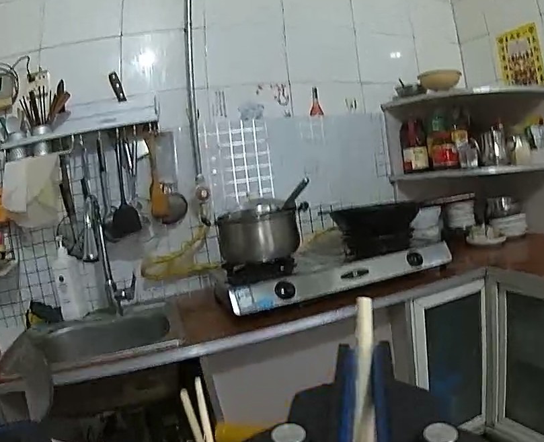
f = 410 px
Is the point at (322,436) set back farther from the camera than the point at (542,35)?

no

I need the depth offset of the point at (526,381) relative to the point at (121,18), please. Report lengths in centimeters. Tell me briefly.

-29 centimeters.

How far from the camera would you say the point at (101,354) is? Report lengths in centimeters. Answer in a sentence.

It's roughly 97 centimeters from the lens.

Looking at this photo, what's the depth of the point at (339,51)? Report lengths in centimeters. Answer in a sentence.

The depth is 167 centimeters.

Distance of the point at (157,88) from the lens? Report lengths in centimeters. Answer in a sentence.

The depth is 145 centimeters.

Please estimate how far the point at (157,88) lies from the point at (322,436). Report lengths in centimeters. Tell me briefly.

About 154 centimeters, straight-line.

